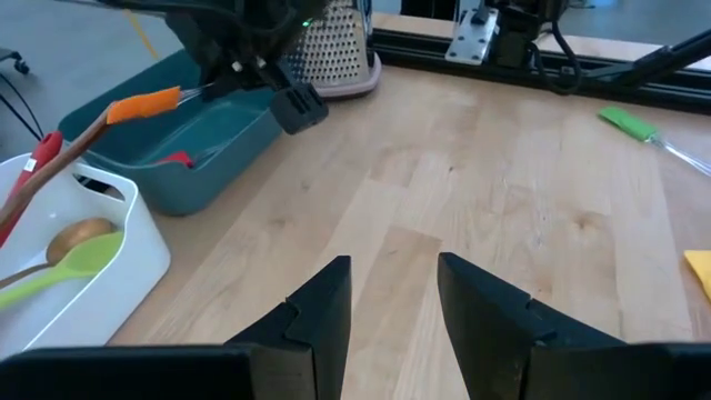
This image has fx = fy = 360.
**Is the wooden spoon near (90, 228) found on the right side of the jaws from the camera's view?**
No.

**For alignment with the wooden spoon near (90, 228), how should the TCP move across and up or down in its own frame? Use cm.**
26 centimetres left, 8 centimetres down.

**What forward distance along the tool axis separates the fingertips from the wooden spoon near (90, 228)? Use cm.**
~20 centimetres.

